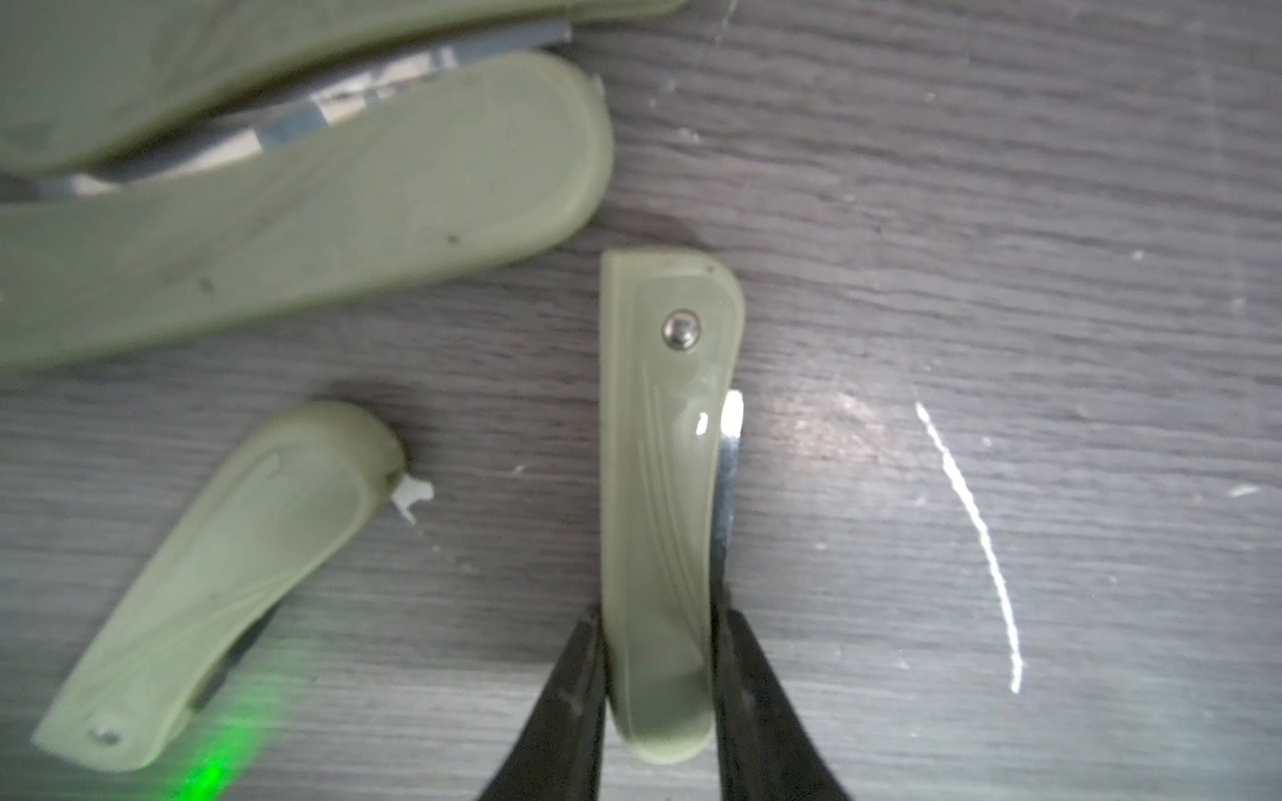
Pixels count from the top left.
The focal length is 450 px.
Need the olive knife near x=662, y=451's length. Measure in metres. That's around 0.088 metres.
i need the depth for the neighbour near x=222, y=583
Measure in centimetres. Depth: 7.6 centimetres.
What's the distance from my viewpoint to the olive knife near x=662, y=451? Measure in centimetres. 7.1 centimetres.
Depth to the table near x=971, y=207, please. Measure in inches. It's roughly 2.7 inches from the lens.
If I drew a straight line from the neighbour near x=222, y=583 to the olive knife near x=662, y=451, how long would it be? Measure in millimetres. About 78 millimetres apart.
